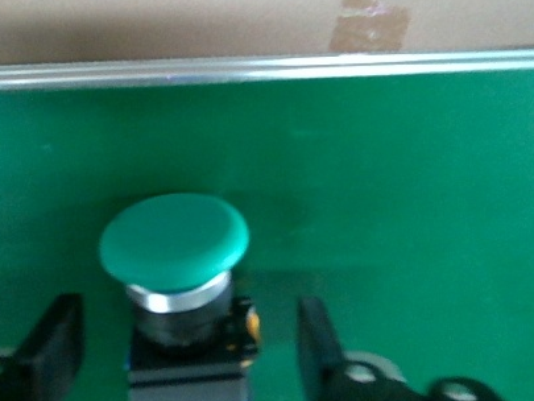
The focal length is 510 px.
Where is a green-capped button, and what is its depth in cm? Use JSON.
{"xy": [168, 244], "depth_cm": 13.9}
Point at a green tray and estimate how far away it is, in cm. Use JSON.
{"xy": [458, 211], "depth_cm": 16.0}
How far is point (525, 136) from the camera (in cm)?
15.2
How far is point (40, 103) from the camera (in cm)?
14.3
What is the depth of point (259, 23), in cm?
20.4
